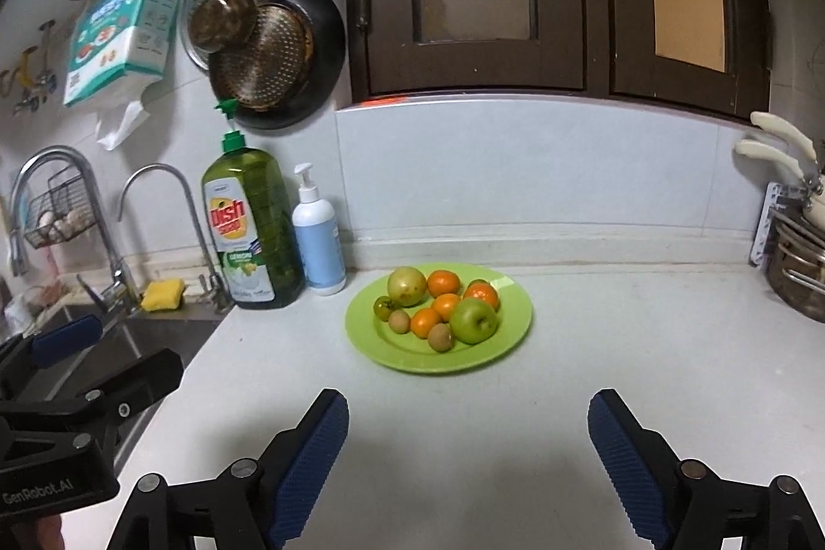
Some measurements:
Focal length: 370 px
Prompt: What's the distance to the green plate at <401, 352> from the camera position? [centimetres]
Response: The depth is 38.0 centimetres.

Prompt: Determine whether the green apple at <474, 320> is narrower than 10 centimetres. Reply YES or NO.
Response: YES

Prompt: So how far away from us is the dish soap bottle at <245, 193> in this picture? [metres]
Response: About 0.387 metres.

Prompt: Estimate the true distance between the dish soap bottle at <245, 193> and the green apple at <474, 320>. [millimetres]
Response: ~321 millimetres

